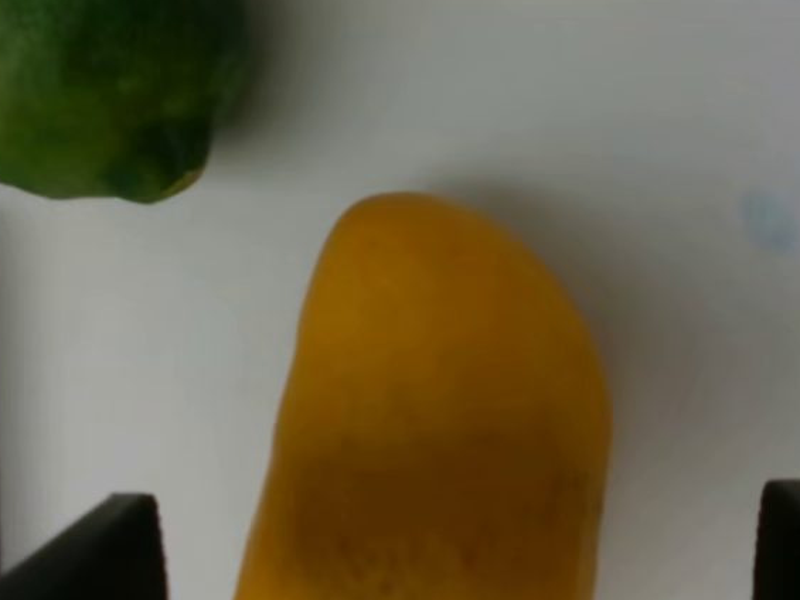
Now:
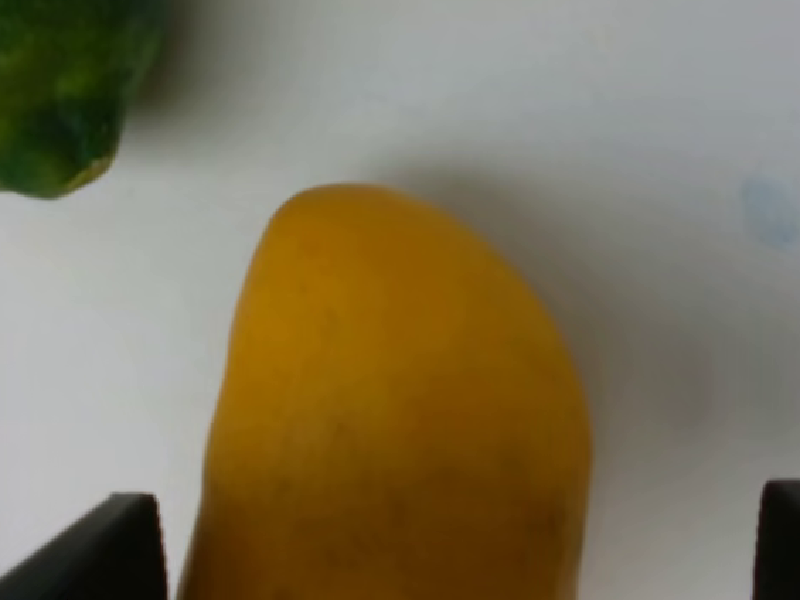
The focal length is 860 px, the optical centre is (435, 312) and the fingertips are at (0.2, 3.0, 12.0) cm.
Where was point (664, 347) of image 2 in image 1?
[676, 340]
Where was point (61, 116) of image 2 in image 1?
[165, 133]
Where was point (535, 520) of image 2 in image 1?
[561, 478]
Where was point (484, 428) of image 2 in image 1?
[519, 392]
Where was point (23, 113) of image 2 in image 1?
[134, 130]
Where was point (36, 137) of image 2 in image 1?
[141, 151]
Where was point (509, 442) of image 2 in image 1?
[539, 405]
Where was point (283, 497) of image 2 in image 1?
[346, 452]
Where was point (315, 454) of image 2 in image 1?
[373, 417]
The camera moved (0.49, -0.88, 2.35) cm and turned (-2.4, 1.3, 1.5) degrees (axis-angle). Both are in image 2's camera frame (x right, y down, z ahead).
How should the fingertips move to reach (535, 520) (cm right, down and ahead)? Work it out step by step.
Match in image 1: (561, 478)
Lens distortion: small
Without the rotation = (561, 478) rotated by (2.4, -1.3, -1.5) degrees = (544, 437)
Parallax in y = 437 - 520 = -83 px
Pixels from centre = 437 - 312 = 125 px
Depth = (focal length · move down - pixels from centre · move ahead) / parallax = (860 · (-0.88) - 125 · 2.35) / (-83) = (-756.8 - 293.75) / (-83) = -1050.55 / (-83) = 12.7 cm
Right of the camera = (x - centre x) · depth / focal length = (535 - 435) · 12.7 / 860 = 1.5 cm
Down from the camera = (y - centre y) · depth / focal length = (520 - 312) · 12.7 / 860 = 3.1 cm
Offset = (right, down, depth) - fingertips = (1.5, 3.1, 12.7) - (0.2, 3.0, 12.0) = (1.3, 0.1, 0.7) cm
Is that point where the fingertips would close? maybe
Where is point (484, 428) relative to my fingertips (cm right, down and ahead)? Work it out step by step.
Match in image 1: (519, 392)
Lens distortion: small
Without the rotation = (519, 392) rotated by (2.4, -1.3, -1.5) degrees = (501, 354)
Parallax in y = 354 - 428 = -74 px
Pixels from centre = 354 - 312 = 42 px
Depth = (focal length · move down - pixels from centre · move ahead) / parallax = (860 · (-0.88) - 42 · 2.35) / (-74) = (-756.8 - 98.7) / (-74) = -855.5 / (-74) = 11.6 cm
Right of the camera = (x - centre x) · depth / focal length = (484 - 435) · 11.6 / 860 = 0.7 cm
Down from the camera = (y - centre y) · depth / focal length = (428 - 312) · 11.6 / 860 = 1.6 cm
Offset = (right, down, depth) - fingertips = (0.7, 1.6, 11.6) - (0.2, 3.0, 12.0) = (0.5, -1.4, -0.4) cm
Is that point where the fingertips would close? maybe
